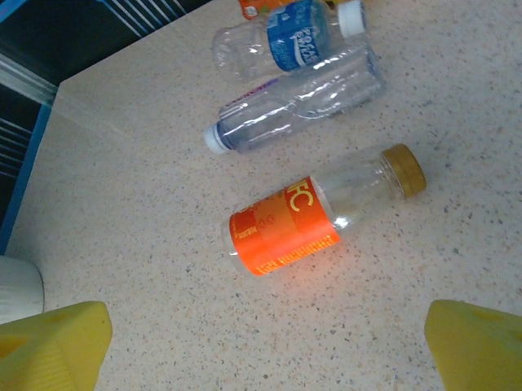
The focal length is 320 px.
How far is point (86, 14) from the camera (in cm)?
55.4
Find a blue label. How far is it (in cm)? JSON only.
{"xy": [298, 24], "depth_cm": 30.0}
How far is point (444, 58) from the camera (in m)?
0.28
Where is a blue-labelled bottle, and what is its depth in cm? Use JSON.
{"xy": [290, 102], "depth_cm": 29.3}
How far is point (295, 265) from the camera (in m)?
0.29
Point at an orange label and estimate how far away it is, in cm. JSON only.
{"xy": [285, 227], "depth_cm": 23.7}
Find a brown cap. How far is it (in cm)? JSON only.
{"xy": [406, 169], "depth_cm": 22.9}
